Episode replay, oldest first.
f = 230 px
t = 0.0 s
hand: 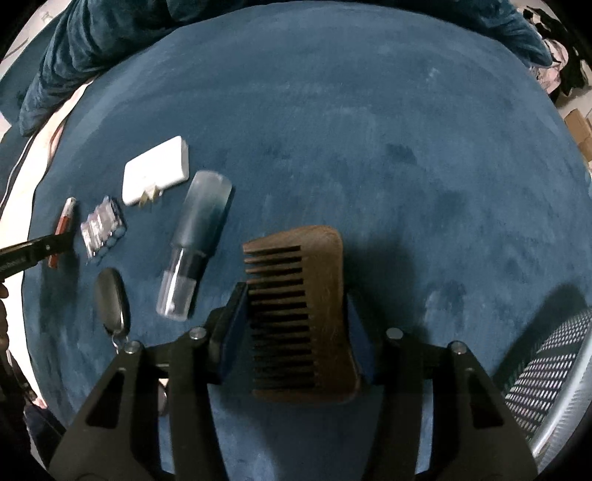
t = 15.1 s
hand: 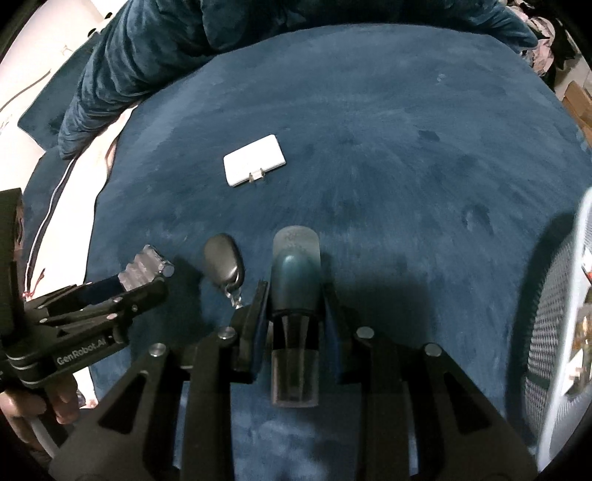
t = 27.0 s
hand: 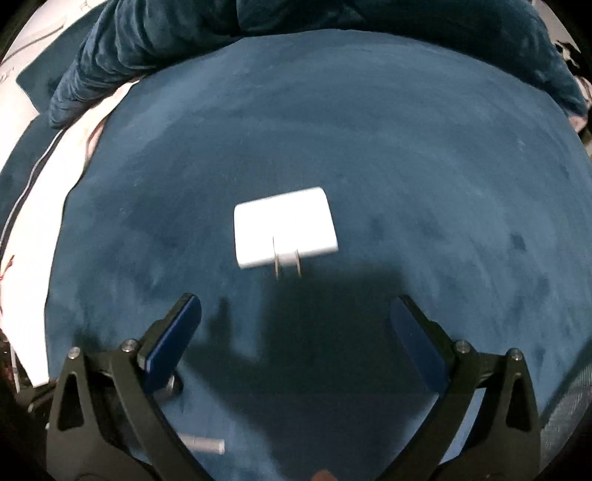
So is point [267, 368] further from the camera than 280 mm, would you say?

No.

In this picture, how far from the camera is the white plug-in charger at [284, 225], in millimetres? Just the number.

149

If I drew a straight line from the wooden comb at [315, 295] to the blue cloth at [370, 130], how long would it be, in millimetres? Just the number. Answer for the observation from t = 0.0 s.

122

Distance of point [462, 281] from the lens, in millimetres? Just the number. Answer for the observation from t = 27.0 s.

121

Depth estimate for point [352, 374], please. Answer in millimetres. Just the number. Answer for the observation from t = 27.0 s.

115

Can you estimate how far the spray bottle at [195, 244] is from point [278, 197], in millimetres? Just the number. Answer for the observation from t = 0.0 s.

58

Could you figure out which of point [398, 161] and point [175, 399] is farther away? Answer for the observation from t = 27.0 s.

point [398, 161]

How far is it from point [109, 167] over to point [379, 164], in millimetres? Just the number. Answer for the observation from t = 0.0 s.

259

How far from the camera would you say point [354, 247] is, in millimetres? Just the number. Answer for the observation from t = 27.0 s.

144

